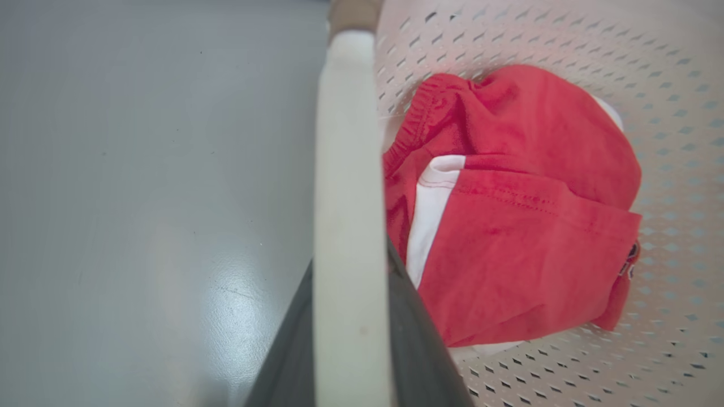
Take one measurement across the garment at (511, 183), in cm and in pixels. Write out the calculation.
True span ≈ 15.1 cm
Edge pixels: (498, 71), (530, 338)
Apparent span = √((530 - 498)² + (338 - 71)²) = 269 px
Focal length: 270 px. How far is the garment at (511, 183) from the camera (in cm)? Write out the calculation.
Depth = focal length × true span / apparent span = 270 × 15.1 / 269 = 15.2 cm
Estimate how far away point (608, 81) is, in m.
0.155
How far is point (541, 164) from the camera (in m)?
0.149
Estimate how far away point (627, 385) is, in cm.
16.2
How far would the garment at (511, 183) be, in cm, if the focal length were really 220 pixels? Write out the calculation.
Depth = focal length × true span / apparent span = 220 × 15.1 / 269 = 12.3 cm
